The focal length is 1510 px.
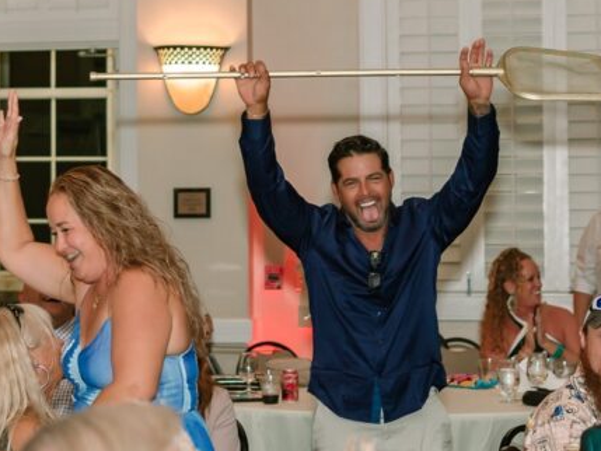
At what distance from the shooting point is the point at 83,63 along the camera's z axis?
12197 mm

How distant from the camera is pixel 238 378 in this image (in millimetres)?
6928

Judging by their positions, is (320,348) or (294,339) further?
(294,339)

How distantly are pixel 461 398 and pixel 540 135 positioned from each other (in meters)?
2.73

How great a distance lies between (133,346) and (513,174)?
18.0 ft

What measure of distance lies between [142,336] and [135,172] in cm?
542

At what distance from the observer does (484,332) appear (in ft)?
24.9

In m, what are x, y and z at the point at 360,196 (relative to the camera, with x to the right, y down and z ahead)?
(0.21, -0.10, 5.19)

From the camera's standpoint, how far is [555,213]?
29.0ft

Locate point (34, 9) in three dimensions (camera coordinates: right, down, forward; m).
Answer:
(-1.63, -1.33, 9.24)

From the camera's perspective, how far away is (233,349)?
8.78 m

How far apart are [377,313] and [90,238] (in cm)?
171

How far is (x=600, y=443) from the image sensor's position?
3420mm

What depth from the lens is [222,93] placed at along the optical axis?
878 centimetres

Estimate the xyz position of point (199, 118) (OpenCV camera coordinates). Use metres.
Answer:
(-0.59, -0.62, 8.77)

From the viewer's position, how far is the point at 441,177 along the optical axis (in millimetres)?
8892

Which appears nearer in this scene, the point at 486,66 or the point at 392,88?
the point at 486,66

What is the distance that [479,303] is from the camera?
8838 millimetres

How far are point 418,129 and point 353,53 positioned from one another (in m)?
0.60

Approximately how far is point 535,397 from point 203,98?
328 centimetres
